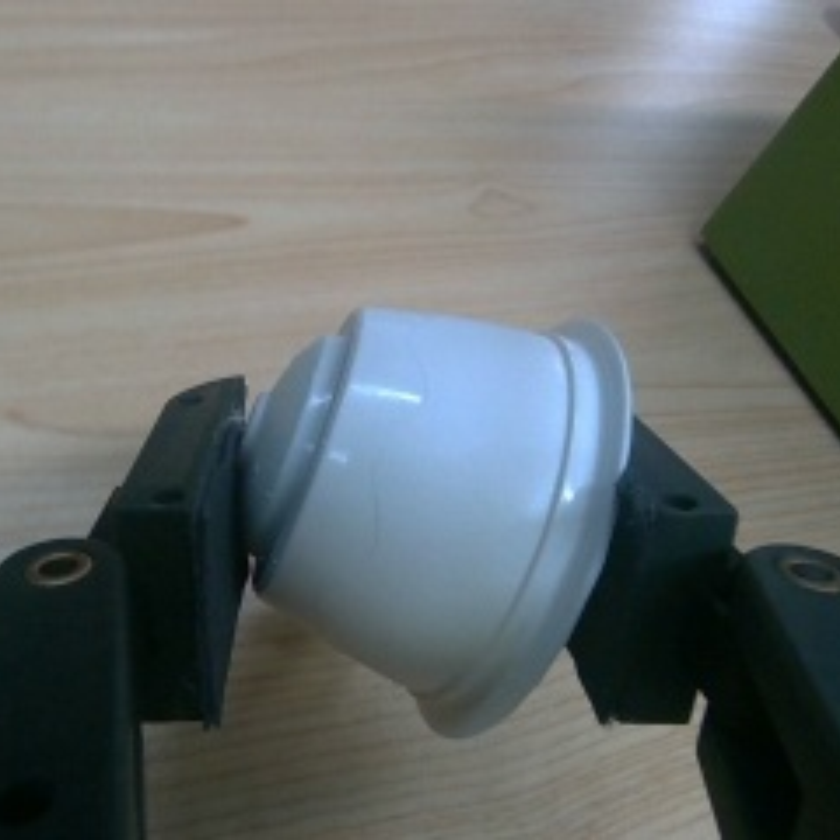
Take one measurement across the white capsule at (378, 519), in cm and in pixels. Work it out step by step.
True span ≈ 3.7 cm
Opposite edges: (251, 510), (611, 536)
Apparent span = √((611 - 251)² + (536 - 510)²) = 361 px
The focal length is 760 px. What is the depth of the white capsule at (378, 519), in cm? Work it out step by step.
Distance = focal length × true span / apparent span = 760 × 3.7 / 361 = 7.8 cm
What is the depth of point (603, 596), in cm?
8.0
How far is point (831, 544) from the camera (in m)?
0.16
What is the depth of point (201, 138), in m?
0.20
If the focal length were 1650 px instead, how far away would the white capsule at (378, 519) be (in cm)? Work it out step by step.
Distance = focal length × true span / apparent span = 1650 × 3.7 / 361 = 16.9 cm
